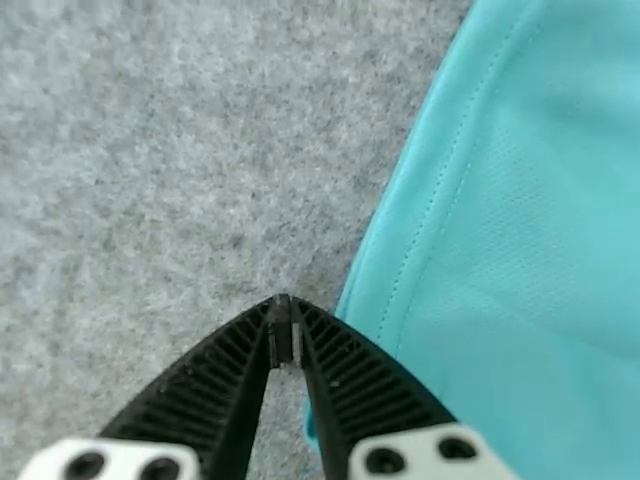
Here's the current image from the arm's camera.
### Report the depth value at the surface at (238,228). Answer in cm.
12.5 cm

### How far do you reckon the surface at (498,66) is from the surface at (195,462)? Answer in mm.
111 mm

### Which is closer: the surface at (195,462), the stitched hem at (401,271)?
the surface at (195,462)

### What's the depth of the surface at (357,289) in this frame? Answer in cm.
11.8 cm

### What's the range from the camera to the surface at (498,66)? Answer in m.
0.116 m

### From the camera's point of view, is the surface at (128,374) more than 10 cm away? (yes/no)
yes

